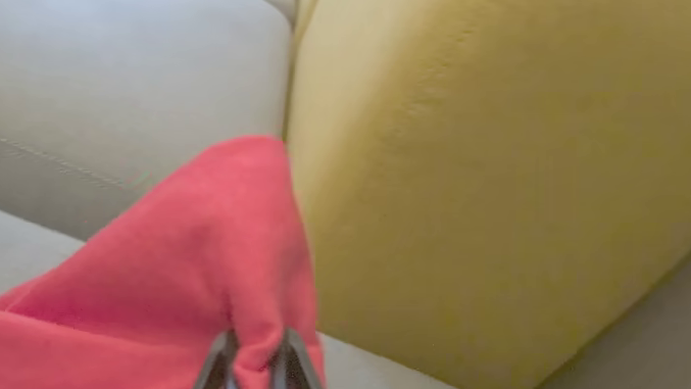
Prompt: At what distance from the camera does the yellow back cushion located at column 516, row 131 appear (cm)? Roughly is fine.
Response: The camera is 41 cm from the yellow back cushion located at column 516, row 131.

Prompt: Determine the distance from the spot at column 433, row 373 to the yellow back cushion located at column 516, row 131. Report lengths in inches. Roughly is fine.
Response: roughly 10 in

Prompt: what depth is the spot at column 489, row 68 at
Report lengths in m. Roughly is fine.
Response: That's 0.40 m.

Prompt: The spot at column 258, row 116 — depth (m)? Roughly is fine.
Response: Looks like 0.73 m.

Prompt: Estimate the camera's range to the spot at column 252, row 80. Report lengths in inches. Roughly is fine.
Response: Somewhere near 33 in.

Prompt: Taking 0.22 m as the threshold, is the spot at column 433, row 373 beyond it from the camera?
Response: Yes

